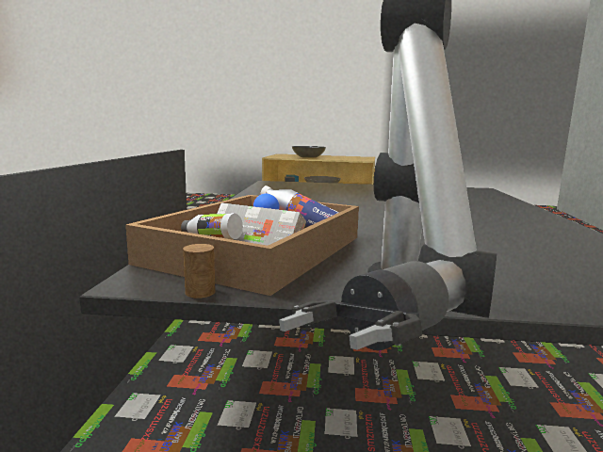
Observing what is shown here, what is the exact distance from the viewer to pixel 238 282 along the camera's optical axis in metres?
0.67

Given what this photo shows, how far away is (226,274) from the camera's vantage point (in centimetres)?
68.1

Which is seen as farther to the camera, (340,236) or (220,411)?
(220,411)

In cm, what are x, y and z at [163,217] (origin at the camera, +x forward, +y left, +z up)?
(82.9, 26.8, 1.7)

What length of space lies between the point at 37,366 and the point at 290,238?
31.78 inches

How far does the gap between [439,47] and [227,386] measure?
1283 mm

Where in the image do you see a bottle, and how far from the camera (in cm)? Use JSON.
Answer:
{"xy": [215, 225], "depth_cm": 79.1}

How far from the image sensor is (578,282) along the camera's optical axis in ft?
2.40

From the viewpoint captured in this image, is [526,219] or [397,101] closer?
[397,101]

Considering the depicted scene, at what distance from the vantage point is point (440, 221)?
494 mm

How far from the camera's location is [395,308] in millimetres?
378

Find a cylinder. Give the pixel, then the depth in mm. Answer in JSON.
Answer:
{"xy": [199, 270], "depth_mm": 627}

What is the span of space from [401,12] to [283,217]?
402 millimetres

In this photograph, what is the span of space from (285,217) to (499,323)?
40.6 cm

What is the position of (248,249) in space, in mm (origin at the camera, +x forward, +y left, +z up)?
(652, 81, -35)

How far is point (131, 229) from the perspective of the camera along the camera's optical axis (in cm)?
75.8

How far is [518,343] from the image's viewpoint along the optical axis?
1806 mm

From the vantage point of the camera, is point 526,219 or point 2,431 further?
point 526,219

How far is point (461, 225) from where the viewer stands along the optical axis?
1.603 feet
